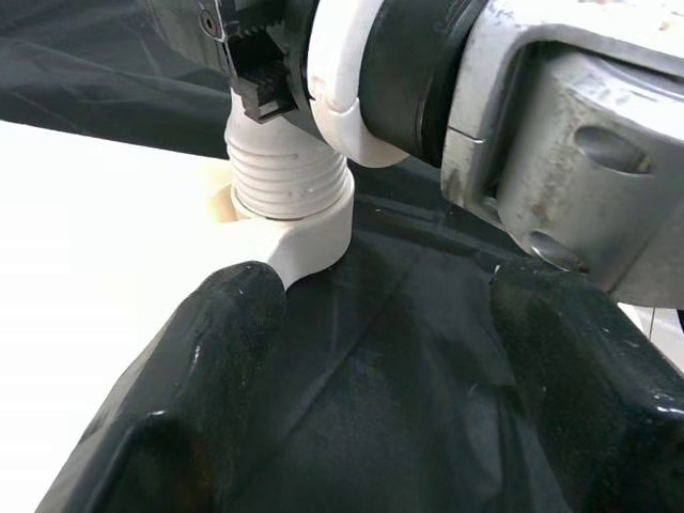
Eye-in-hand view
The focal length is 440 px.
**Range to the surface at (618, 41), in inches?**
2.5

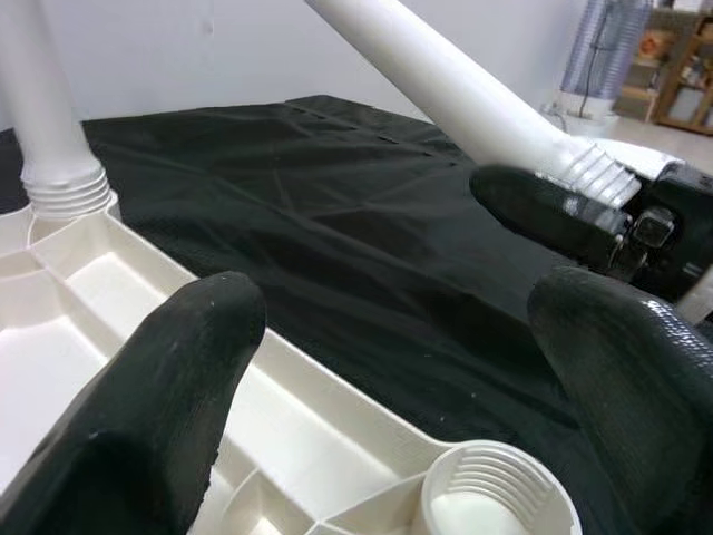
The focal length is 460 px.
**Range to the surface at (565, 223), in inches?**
7.5

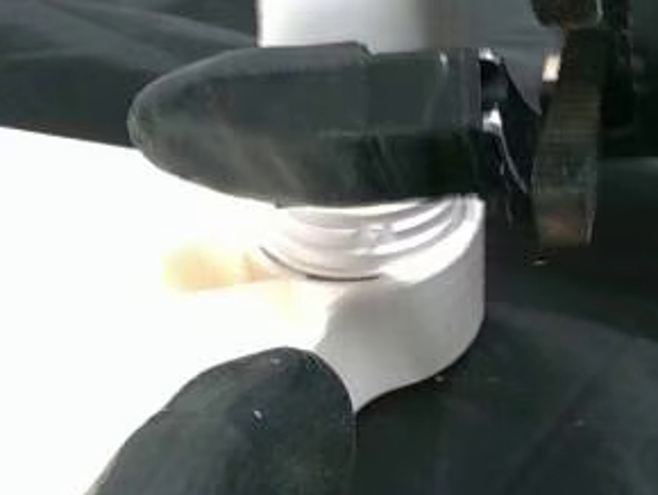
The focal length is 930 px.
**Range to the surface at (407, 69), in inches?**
5.9

